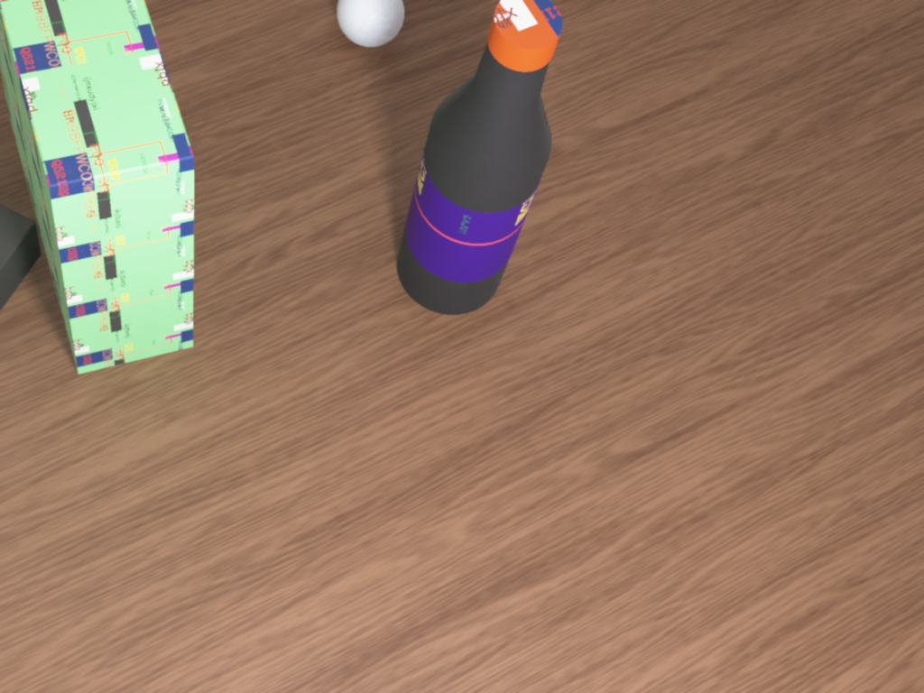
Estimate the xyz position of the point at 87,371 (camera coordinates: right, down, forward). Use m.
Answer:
(-0.197, 0.013, 0.823)

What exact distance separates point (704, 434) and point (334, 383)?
0.206 meters

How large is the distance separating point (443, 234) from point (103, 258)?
17.4 cm

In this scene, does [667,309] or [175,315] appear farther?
[667,309]

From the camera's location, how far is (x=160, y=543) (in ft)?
2.601

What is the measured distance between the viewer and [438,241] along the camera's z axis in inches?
31.75

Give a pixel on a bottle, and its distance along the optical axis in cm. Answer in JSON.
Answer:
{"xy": [481, 166], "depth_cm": 74.0}

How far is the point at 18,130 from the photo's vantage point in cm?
80.5

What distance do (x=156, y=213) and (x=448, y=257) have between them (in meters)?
0.174

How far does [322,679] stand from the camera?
777 millimetres

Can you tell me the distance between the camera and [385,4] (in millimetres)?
909

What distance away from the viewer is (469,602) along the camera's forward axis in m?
0.805

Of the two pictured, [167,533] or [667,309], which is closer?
[167,533]

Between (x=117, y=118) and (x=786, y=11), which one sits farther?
(x=786, y=11)

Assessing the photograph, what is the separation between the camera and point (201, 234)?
87.0 centimetres

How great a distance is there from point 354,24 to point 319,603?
338 millimetres

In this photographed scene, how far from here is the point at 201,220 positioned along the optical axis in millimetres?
873

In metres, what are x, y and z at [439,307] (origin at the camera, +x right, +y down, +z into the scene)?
(-0.012, -0.022, 0.866)
